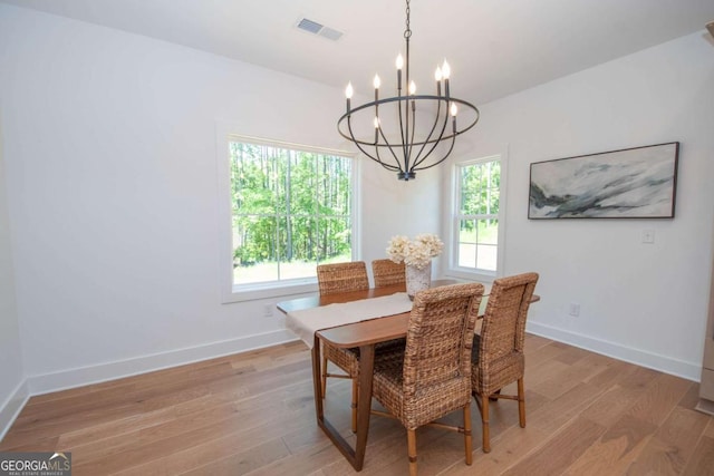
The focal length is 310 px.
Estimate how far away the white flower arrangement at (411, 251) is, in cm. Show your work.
Opposite edges: (386, 251), (443, 248)
Physical size ≈ 38.4 cm
Apparent size = √((443 − 386)² + (251 − 248)²) = 57 px
Distance = focal length × physical size / apparent size = 310 × 38.4 / 57 = 208.8 cm
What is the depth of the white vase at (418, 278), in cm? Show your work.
Opposite edges: (412, 265), (412, 300)
Physical size ≈ 23.9 cm
Apparent size = 300 − 265 = 35 px
Distance = focal length × physical size / apparent size = 310 × 23.9 / 35 = 211.7 cm
